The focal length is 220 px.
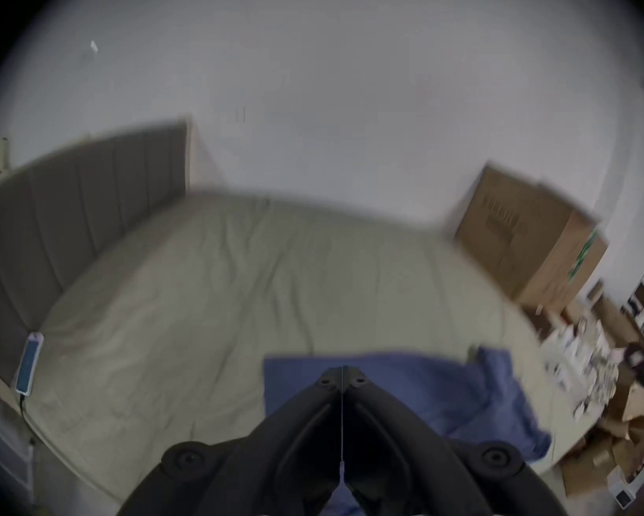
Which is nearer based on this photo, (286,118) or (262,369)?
(262,369)

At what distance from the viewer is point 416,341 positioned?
445mm

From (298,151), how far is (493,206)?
38.56 inches

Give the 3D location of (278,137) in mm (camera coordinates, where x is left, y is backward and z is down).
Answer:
(207, -935, -557)

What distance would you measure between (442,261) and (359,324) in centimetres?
54.7

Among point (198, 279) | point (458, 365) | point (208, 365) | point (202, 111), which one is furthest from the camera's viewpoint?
point (202, 111)

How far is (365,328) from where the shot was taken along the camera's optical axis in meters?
0.45

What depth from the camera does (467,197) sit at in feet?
3.42

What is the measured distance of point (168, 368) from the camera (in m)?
0.29

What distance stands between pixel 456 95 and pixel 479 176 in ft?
1.49

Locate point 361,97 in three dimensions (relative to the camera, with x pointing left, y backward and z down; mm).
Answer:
(-158, -826, -717)

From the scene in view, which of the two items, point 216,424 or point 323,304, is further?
point 323,304

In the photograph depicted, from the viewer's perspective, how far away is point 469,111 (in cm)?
79.0

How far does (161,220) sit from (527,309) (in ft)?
4.96

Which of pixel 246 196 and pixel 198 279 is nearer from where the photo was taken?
pixel 198 279

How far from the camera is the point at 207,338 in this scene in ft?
1.18

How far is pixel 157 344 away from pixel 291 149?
3.067 feet

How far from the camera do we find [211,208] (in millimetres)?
813

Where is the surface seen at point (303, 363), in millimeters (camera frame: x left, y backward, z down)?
(34, -361, 182)

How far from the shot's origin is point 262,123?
89.8 cm

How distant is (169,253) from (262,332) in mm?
377

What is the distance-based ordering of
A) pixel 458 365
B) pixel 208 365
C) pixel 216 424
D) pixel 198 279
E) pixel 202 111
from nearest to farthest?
pixel 216 424, pixel 208 365, pixel 458 365, pixel 198 279, pixel 202 111

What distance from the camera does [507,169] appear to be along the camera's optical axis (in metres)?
0.92
